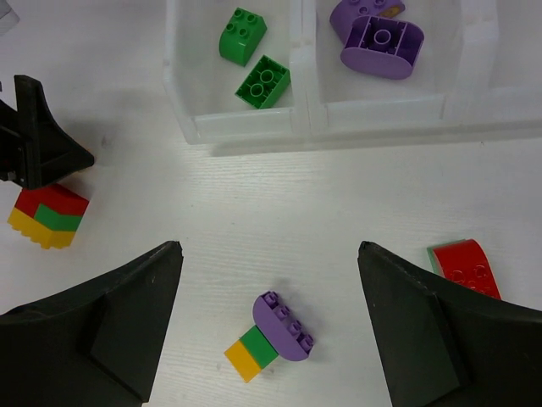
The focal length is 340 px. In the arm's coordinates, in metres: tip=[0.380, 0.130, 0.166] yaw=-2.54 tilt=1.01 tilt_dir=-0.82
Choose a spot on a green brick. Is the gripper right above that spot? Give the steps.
Green brick: at (243, 33)
Where the gripper would land: (314, 248)
Gap right in the image ~ -0.061 m
Gap up in the image ~ 0.210 m
Image right, in the arm's axes = (cos(yaw), sin(yaw)) = (cos(-2.54), sin(-2.54)) = (-0.824, -0.566)
Image up, in the arm's axes = (-sin(yaw), cos(yaw)) = (0.566, -0.824)
Move = gap right * image right + gap up * image up = -0.061 * (-0.824, -0.566) + 0.210 * (0.566, -0.824) = (0.169, -0.139) m
New position = tip + move = (0.380, 0.130) + (0.169, -0.139) = (0.549, -0.009) m
Distance to move = sqrt(0.169**2 + (-0.139)**2) = 0.219 m
Lined up (within 0.02 m)? 0.219 >= 0.02, so no
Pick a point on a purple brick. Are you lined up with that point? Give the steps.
Purple brick: at (284, 332)
Where the gripper would land: (314, 248)
Gap right in the image ~ -0.022 m
Gap up in the image ~ -0.070 m
Image right, in the arm's axes = (cos(yaw), sin(yaw)) = (cos(-2.54), sin(-2.54)) = (-0.824, -0.566)
Image up, in the arm's axes = (-sin(yaw), cos(yaw)) = (0.566, -0.824)
Move = gap right * image right + gap up * image up = -0.022 * (-0.824, -0.566) + (-0.070) * (0.566, -0.824) = (-0.021, 0.070) m
New position = tip + move = (0.380, 0.130) + (-0.021, 0.070) = (0.359, 0.200) m
Distance to move = sqrt((-0.021)**2 + 0.070**2) = 0.073 m
Lined up (within 0.02 m)? 0.073 >= 0.02, so no
